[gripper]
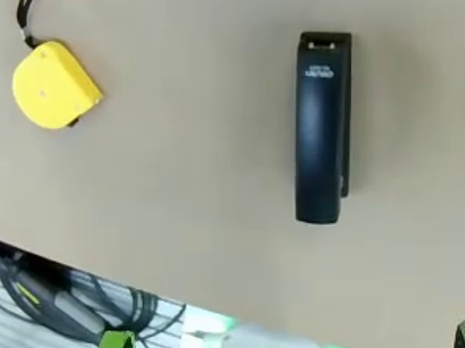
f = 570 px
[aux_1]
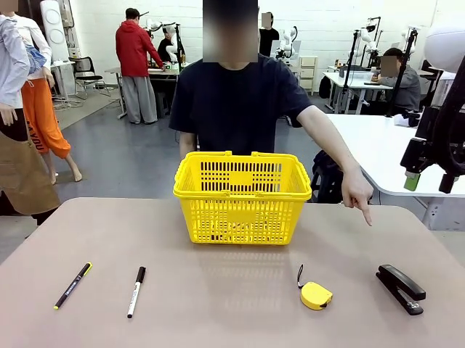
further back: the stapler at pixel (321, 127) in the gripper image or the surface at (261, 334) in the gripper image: the surface at (261, 334) in the gripper image
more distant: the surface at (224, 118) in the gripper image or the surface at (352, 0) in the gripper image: the surface at (224, 118) in the gripper image
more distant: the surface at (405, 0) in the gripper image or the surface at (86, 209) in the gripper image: the surface at (86, 209) in the gripper image
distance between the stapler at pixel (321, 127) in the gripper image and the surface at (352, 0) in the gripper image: 3.2 in
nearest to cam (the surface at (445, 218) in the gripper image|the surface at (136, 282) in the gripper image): the surface at (445, 218) in the gripper image
